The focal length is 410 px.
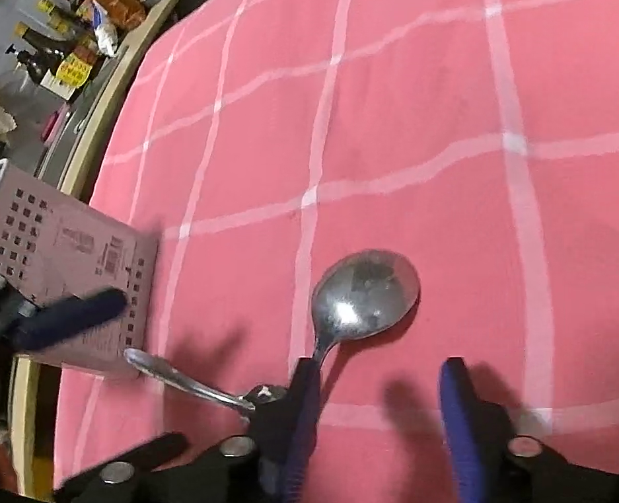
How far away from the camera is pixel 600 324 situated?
0.098 meters

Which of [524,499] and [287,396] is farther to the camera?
[287,396]

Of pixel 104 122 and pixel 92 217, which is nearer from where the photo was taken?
pixel 92 217

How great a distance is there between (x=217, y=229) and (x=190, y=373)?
8.3cm

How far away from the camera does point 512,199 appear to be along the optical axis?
13.1 centimetres

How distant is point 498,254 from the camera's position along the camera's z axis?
0.421 feet

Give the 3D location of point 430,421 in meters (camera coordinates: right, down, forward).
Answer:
(0.040, 0.058, 0.125)

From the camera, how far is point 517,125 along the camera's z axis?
13.9 cm

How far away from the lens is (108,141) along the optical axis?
577 mm

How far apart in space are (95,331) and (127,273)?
1.86 inches

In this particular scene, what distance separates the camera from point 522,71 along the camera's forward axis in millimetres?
146

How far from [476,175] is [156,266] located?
0.706 feet

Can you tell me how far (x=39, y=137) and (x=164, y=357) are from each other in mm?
1016

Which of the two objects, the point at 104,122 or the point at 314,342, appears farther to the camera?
the point at 104,122

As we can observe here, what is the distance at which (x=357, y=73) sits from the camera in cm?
21.0

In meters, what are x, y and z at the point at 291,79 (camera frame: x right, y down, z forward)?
(-0.015, -0.109, 0.244)

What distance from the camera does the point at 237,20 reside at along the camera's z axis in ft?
1.010

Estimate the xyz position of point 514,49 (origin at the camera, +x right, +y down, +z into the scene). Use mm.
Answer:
(90, -95, 153)

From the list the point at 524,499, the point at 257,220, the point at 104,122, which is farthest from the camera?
the point at 104,122

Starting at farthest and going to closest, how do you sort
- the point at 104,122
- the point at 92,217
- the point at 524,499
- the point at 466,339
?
the point at 104,122, the point at 92,217, the point at 466,339, the point at 524,499

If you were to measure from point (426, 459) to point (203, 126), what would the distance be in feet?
0.864

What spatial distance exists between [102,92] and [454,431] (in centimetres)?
77.1

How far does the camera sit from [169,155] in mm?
308
